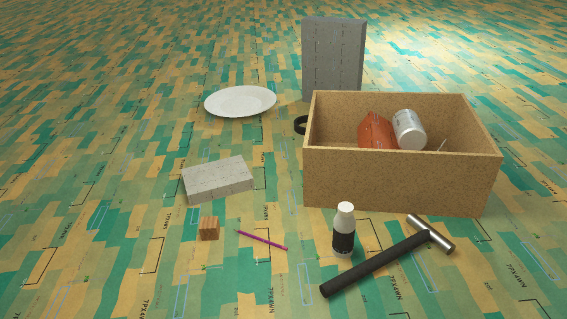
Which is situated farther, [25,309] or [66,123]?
[66,123]

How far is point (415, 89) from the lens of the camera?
4.483 ft

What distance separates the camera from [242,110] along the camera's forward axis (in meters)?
1.276

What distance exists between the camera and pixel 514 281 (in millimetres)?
660

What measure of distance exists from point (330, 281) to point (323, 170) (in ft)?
0.790

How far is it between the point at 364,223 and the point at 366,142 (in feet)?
0.647

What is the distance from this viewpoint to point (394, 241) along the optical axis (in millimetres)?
752

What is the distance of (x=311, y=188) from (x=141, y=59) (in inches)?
54.52

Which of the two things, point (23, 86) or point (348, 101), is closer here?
point (348, 101)

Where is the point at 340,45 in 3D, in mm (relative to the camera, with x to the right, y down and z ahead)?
(185, -369, 1139)

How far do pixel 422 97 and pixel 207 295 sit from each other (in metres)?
0.730

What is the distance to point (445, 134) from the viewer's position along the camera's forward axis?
100.5 centimetres

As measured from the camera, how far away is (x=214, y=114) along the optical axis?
121.8cm

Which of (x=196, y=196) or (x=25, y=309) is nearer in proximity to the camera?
(x=25, y=309)

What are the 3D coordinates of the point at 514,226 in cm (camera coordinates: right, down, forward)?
(50.6, 14.7, 77.0)

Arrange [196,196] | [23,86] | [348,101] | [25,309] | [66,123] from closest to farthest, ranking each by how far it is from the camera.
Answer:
[25,309]
[196,196]
[348,101]
[66,123]
[23,86]

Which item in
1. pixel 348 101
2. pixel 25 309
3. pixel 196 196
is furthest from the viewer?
pixel 348 101

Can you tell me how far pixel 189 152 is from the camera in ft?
3.516

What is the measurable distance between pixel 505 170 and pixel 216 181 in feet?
2.489

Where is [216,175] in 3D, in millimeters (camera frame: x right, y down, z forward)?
(-172, 42, 909)

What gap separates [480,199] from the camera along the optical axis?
2.503ft

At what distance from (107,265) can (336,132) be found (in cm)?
68.5

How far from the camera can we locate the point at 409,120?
0.841 meters
